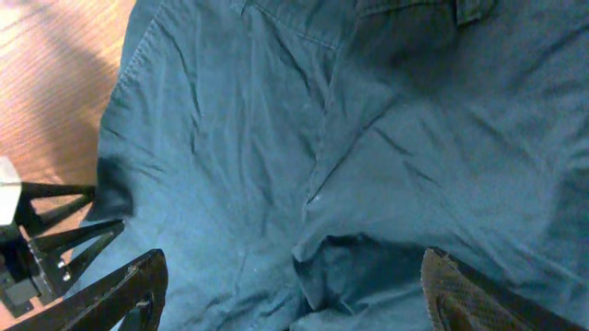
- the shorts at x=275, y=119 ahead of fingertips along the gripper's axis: 17.0 centimetres
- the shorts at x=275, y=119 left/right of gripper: left
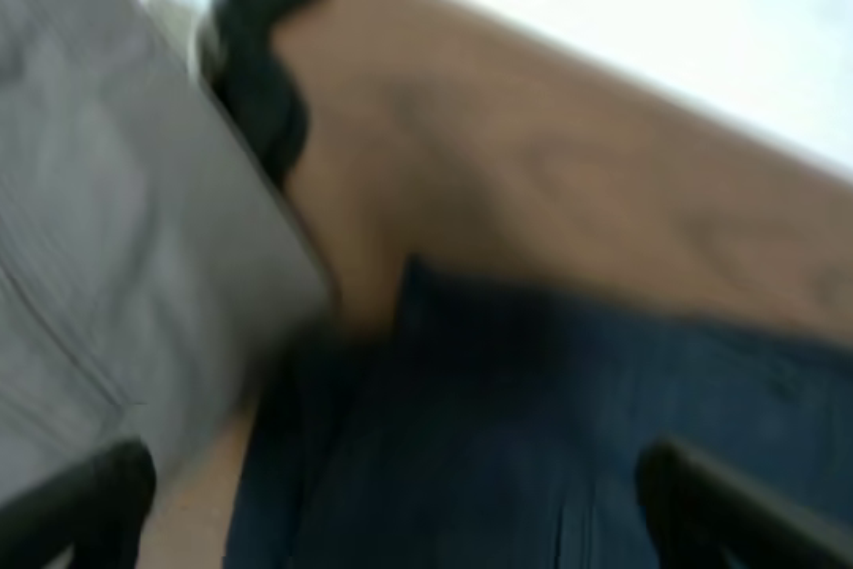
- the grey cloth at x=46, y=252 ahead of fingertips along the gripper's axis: 10.1 centimetres
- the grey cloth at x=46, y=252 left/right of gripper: left
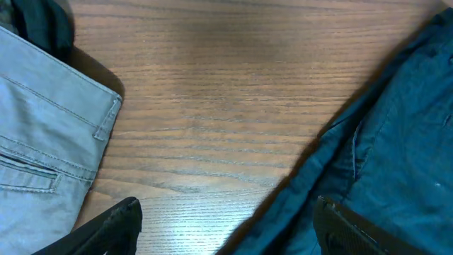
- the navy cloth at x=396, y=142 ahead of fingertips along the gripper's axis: 13.4 centimetres
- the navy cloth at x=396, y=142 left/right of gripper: right
